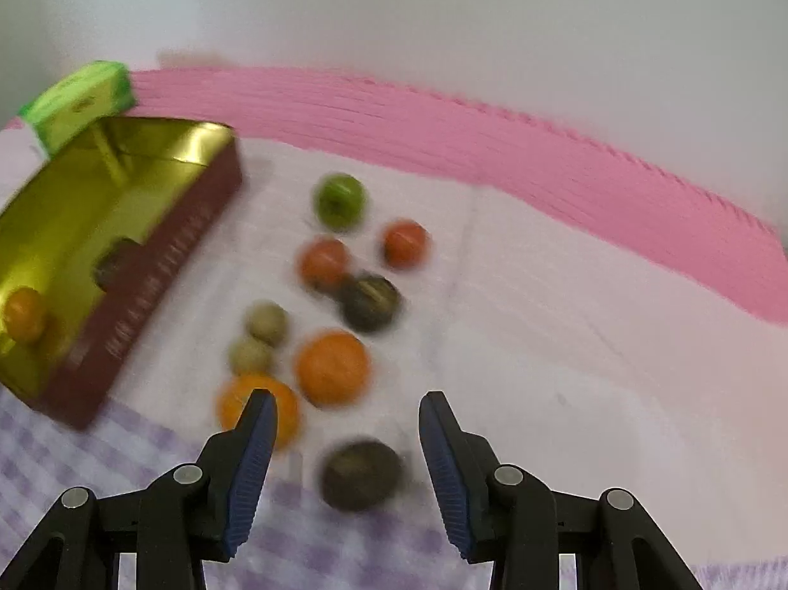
Based on the photo, is the green tomato at (338,195) narrow enough to grip with fingers that open to 48 mm? yes
Considering the gripper fingers open to 82 mm, is the orange at (331,365) too wide to fit between them? no
to bring the green tomato at (338,195) to the dark wrinkled fruit at (363,474), closer to camera or farther from camera? closer
In image coordinates, must the orange at (331,365) move up or down to reach the green tomato at (338,195)? up
What is the camera-frame offset (left/right, up/down, forward/back) of the orange at (331,365) relative to the dark wrinkled fruit at (363,474)? 15 mm left, 45 mm up, 28 mm forward
